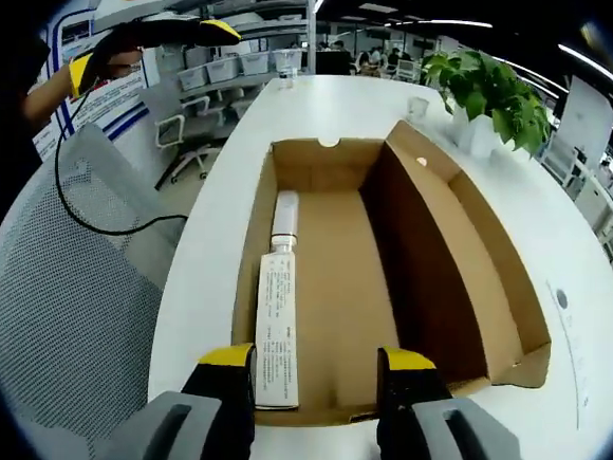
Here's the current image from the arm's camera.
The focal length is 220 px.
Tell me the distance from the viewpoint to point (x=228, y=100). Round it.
2.1 meters

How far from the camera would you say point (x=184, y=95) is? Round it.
1.7 meters

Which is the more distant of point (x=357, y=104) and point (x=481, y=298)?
point (x=357, y=104)

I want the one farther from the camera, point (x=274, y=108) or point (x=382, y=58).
point (x=382, y=58)

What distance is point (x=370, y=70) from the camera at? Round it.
4.4 meters

